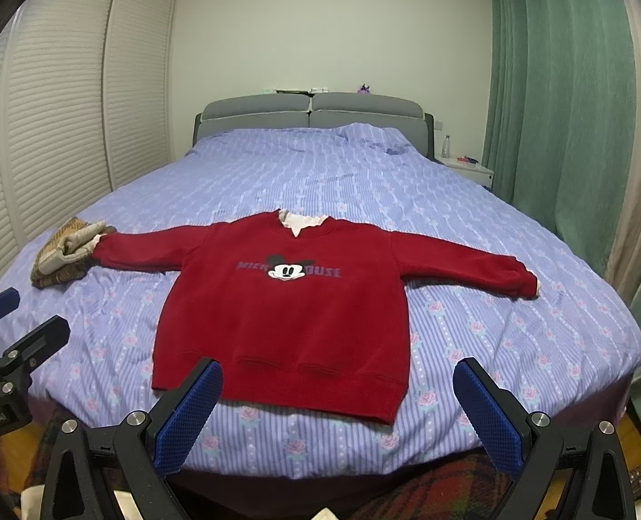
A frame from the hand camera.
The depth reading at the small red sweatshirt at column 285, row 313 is 36.2 cm.
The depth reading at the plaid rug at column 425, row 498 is 20.7 cm.
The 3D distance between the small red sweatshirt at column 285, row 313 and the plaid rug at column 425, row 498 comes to 29.3 cm.
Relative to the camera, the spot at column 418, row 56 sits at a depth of 178.1 cm.
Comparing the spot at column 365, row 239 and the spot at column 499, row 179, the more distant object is the spot at column 499, row 179.
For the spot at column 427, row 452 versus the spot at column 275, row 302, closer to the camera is the spot at column 427, row 452.
